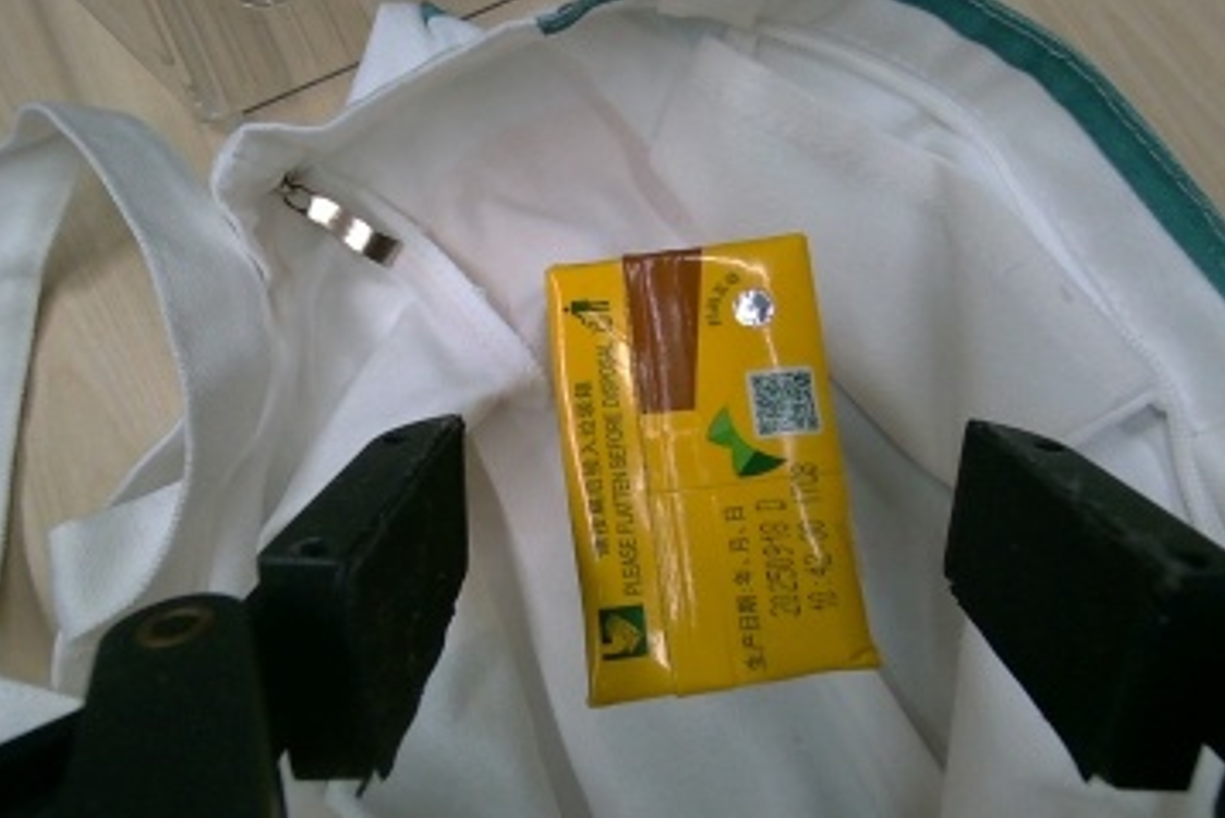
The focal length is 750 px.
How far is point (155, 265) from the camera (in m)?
0.156
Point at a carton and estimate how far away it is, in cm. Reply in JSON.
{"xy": [706, 460], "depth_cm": 10.4}
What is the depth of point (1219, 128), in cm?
24.0
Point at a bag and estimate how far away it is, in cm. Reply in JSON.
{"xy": [970, 203], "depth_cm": 17.8}
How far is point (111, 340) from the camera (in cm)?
22.2
